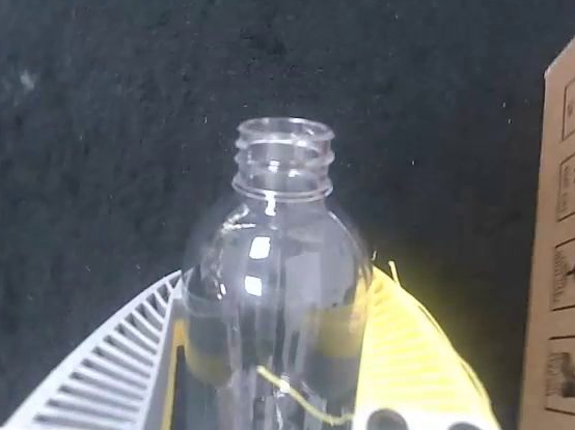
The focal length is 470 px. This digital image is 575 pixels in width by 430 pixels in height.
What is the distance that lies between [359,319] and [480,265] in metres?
0.091

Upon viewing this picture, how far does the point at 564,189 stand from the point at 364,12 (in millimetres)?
110

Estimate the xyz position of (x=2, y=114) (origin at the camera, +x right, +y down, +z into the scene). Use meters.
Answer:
(-0.120, -0.043, 0.195)

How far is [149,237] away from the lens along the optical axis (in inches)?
7.11

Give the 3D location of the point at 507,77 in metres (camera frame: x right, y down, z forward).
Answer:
(0.092, -0.058, 0.205)

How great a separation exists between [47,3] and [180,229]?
0.127 metres

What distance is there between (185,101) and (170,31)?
3.6cm

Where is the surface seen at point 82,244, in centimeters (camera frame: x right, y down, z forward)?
(-7.9, 1.1, 17.9)

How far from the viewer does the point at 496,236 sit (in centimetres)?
18.5

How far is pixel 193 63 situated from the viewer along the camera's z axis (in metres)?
0.204

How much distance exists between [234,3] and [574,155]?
151 millimetres

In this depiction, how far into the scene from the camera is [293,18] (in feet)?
0.695

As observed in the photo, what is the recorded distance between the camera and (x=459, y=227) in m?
0.185

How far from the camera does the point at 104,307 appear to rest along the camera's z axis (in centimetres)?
17.2

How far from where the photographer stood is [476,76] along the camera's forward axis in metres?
0.205

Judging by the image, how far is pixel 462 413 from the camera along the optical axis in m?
0.083

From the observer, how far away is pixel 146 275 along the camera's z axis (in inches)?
6.95
